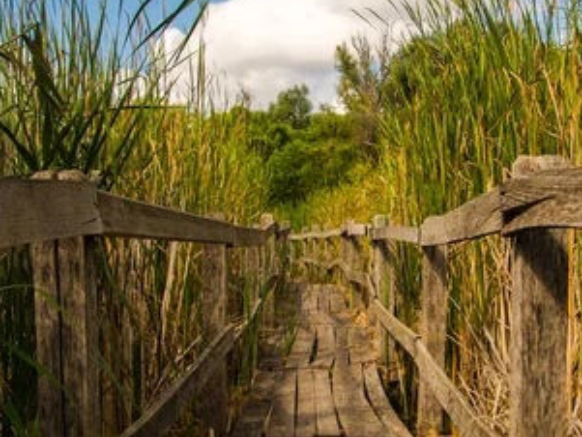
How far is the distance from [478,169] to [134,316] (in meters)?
1.45

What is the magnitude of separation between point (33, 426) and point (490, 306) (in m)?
1.62

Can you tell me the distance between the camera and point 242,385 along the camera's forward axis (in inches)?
172

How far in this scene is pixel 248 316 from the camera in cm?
464

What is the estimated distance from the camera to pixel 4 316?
179 cm

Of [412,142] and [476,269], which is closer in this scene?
[476,269]

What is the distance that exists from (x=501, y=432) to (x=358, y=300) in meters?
5.53

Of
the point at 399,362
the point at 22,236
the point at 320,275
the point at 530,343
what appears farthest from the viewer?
the point at 320,275

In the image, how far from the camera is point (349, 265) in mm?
8326

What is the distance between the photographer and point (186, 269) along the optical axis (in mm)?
3137

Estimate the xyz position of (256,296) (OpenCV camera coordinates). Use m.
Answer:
(-0.28, 0.65, 5.98)

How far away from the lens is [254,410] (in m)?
3.92

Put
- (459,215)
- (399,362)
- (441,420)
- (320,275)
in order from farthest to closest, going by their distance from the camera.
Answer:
(320,275)
(399,362)
(441,420)
(459,215)

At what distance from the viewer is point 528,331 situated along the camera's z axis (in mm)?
1625

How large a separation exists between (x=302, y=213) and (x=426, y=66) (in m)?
11.7

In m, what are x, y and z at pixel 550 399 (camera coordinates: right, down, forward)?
(0.59, 0.41, 1.60)

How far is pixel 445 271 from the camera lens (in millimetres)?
3111

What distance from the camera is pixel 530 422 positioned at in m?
1.61

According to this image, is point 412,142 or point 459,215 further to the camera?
point 412,142

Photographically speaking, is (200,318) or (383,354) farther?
(383,354)

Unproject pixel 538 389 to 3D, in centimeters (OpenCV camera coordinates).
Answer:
(56, 39, 161)

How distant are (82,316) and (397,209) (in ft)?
10.8

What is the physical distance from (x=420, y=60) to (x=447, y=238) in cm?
135
